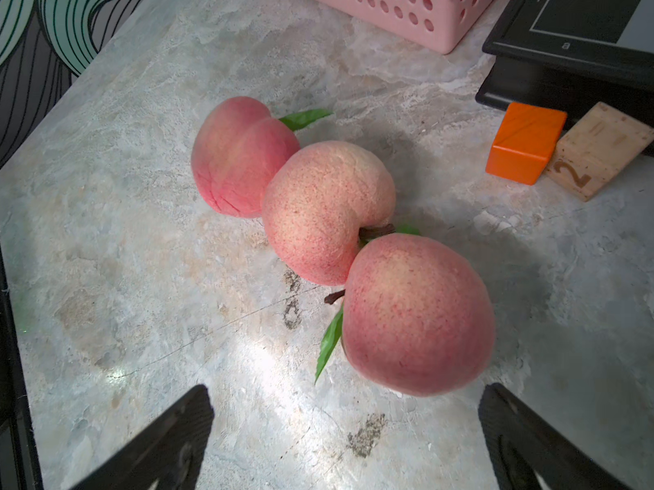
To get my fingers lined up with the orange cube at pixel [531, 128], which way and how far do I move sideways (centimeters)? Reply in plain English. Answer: I'd say 10.4 centimetres right.
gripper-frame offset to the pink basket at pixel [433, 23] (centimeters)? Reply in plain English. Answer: Move 6.2 centimetres right, 13.0 centimetres up and 17.4 centimetres forward.
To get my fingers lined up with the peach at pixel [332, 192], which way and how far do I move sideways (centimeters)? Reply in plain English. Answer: I'd say 0.5 centimetres left.
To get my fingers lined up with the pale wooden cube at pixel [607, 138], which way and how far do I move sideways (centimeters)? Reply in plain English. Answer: I'd say 13.3 centimetres right.
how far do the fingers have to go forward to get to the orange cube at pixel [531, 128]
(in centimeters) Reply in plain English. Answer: Still 10.1 centimetres.
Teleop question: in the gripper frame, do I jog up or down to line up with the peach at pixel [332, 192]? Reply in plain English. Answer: In the tool frame, the vertical direction toward the peach at pixel [332, 192] is up.
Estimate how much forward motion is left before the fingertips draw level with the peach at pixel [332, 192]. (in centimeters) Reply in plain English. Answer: That'd be 6.9 centimetres.
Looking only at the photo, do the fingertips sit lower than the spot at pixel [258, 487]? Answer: No.
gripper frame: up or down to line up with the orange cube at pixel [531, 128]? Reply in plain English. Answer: In the tool frame, the vertical direction toward the orange cube at pixel [531, 128] is up.
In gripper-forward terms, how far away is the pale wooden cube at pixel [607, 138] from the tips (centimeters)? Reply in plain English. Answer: 8.4 centimetres.
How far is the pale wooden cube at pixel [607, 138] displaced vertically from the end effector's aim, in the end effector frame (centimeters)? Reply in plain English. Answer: 7.0 centimetres up.
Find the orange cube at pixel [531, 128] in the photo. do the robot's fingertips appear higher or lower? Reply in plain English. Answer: In the photo, the robot's fingertips appear lower than the orange cube at pixel [531, 128].
